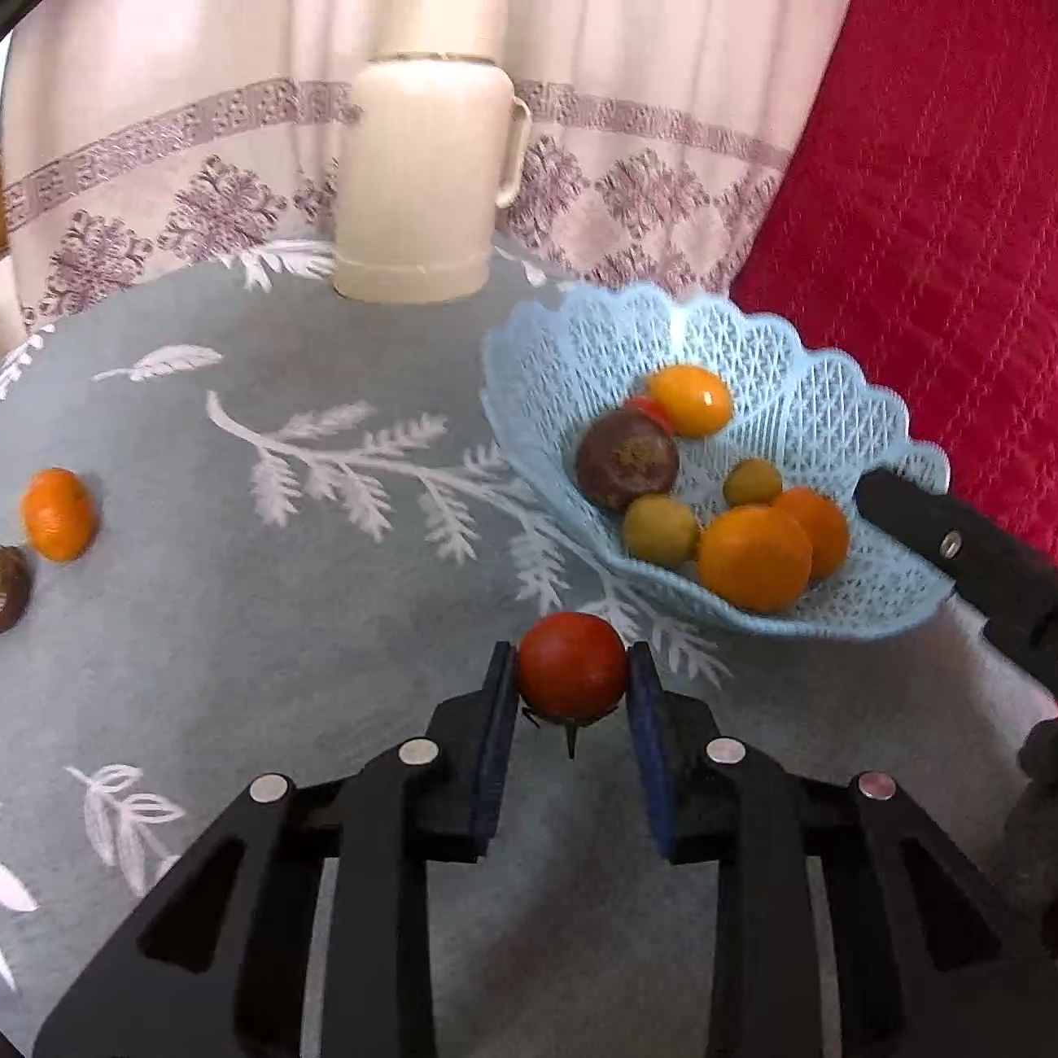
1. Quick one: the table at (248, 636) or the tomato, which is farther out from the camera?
table
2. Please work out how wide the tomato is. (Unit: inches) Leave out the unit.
1.1
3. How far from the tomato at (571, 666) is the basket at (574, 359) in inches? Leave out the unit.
6.8
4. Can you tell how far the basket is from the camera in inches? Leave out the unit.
9.2
